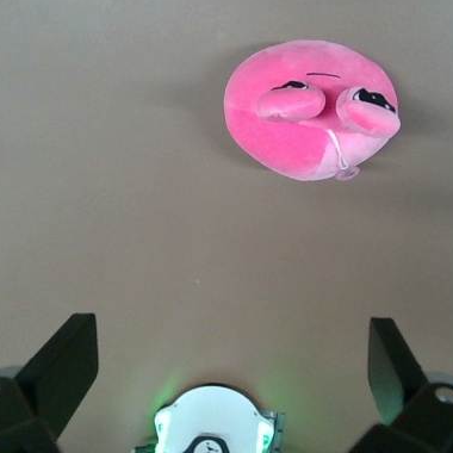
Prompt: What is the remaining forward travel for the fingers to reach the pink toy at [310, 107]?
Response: 24.2 cm

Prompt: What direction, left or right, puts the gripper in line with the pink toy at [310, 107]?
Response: right

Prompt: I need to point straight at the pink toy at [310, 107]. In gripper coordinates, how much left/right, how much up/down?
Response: 5.2 cm right, 9.6 cm up

